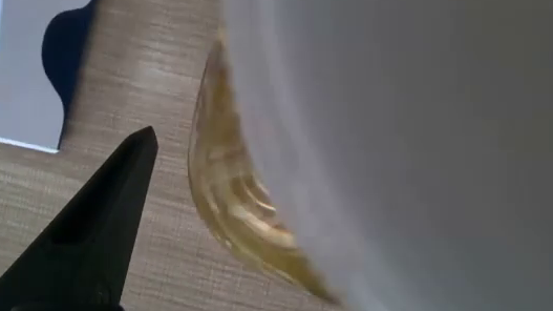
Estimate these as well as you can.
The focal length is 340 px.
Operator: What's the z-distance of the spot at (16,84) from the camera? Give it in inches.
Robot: It's roughly 6 in from the lens.
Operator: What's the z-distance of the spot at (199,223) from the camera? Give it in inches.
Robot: It's roughly 7 in from the lens.
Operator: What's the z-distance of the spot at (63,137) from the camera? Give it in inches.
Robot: It's roughly 8 in from the lens.
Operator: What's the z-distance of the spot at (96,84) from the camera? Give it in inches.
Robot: It's roughly 8 in from the lens.
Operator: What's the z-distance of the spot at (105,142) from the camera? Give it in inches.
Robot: It's roughly 8 in from the lens.
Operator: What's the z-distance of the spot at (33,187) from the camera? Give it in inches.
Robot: It's roughly 8 in from the lens.
